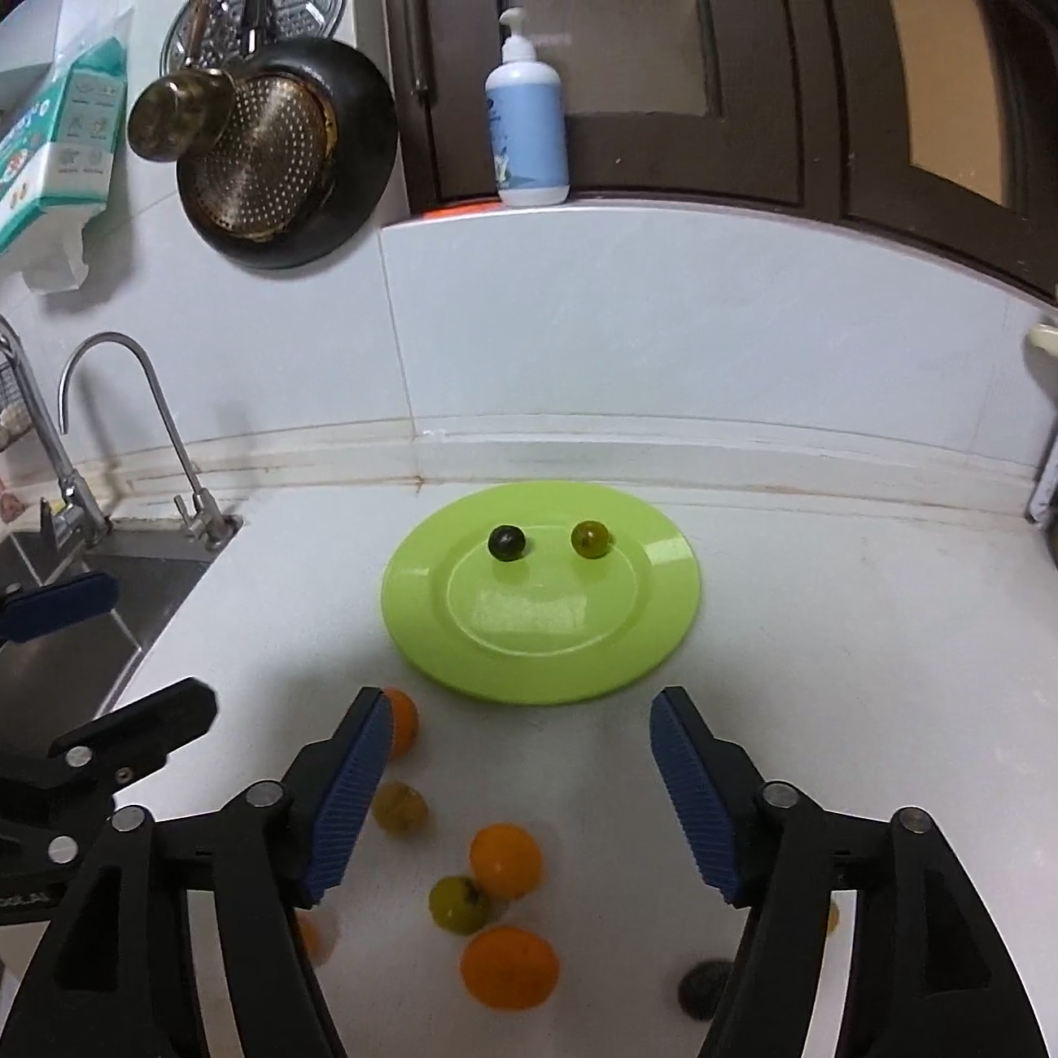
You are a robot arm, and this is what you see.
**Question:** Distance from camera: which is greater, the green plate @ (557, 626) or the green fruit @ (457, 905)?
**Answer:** the green plate

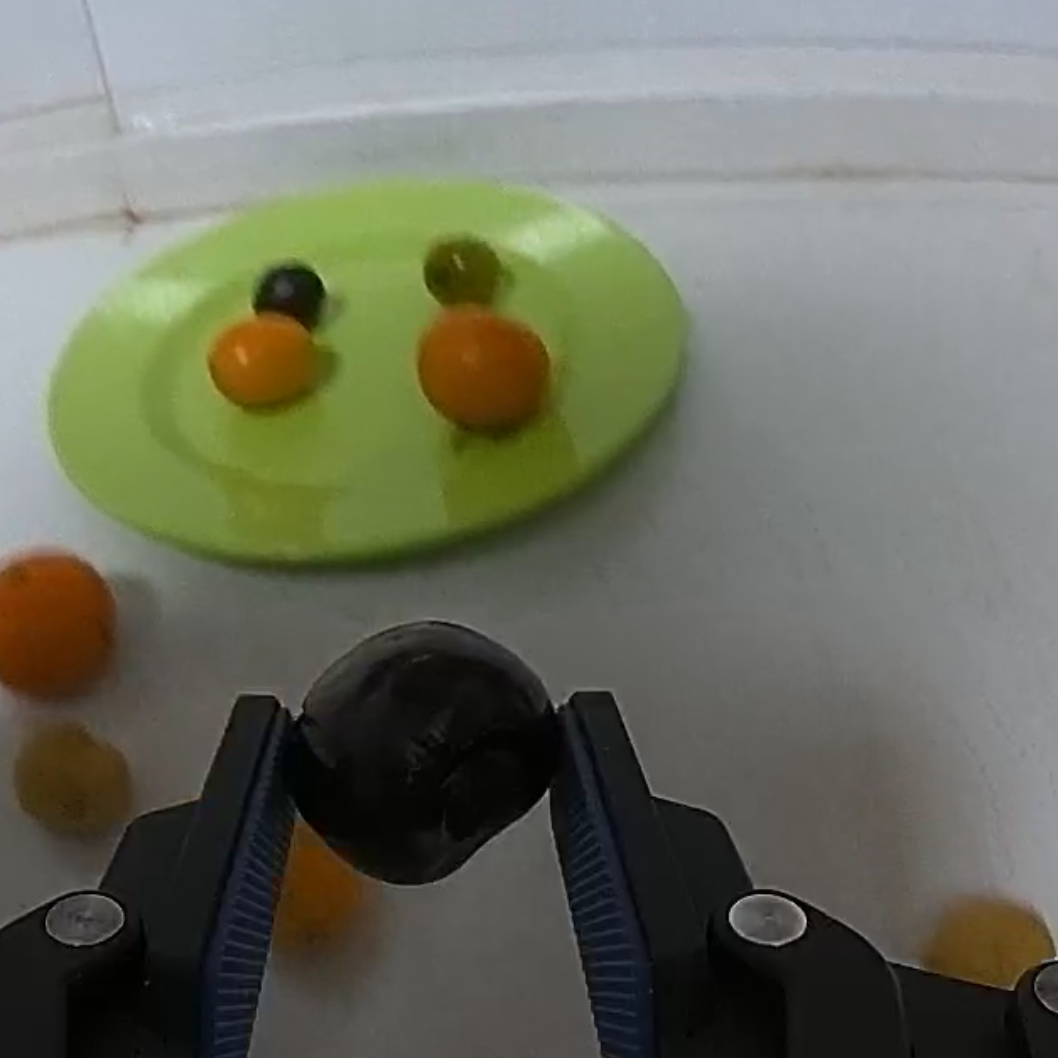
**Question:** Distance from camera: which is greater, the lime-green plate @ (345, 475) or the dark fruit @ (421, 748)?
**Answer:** the lime-green plate

